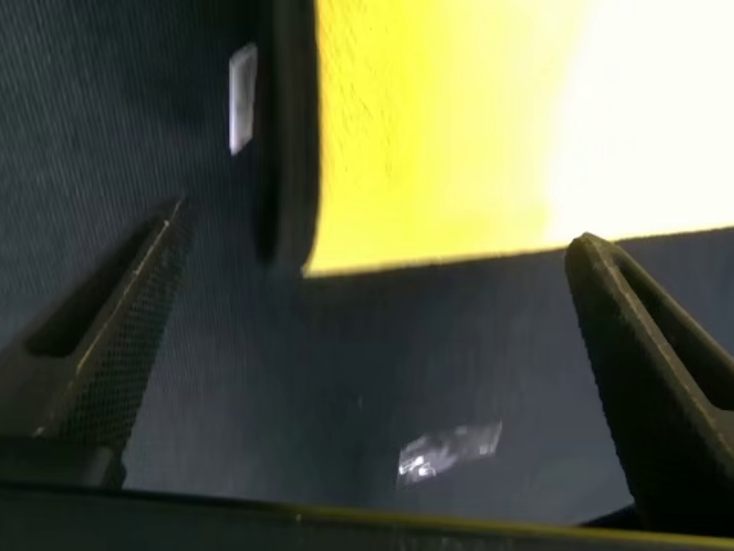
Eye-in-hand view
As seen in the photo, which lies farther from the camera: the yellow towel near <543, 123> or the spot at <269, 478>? spot at <269, 478>
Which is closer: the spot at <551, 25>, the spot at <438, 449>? spot at <551, 25>
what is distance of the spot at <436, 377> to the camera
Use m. 0.228
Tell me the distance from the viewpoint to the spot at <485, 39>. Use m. 0.128
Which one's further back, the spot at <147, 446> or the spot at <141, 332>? spot at <147, 446>
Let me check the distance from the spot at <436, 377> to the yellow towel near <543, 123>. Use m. 0.123
